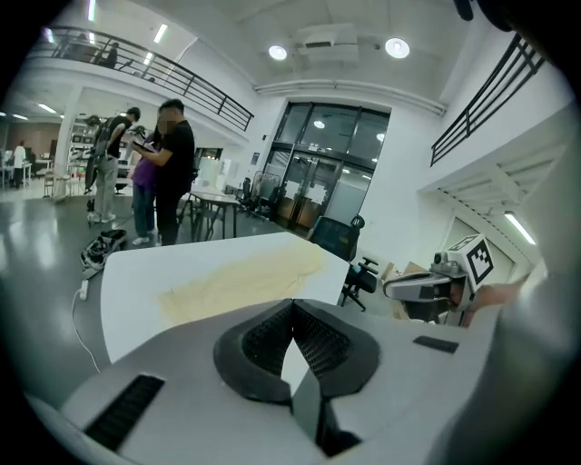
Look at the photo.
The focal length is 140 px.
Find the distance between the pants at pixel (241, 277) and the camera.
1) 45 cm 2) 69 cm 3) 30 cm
1
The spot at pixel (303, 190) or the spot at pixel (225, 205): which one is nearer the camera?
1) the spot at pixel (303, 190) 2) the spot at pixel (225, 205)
2
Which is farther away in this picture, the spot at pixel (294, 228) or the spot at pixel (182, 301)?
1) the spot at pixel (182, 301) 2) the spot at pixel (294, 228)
2
